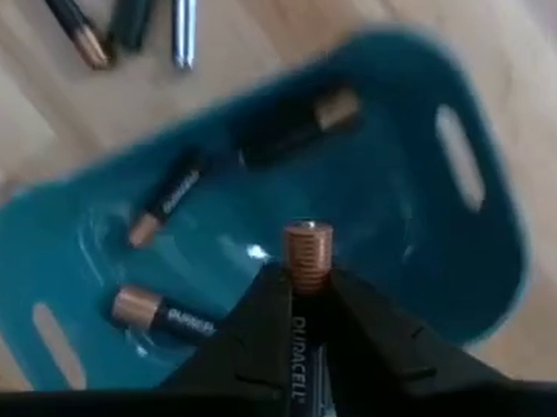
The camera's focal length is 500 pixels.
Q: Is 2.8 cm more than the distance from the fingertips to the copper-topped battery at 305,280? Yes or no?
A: Yes.
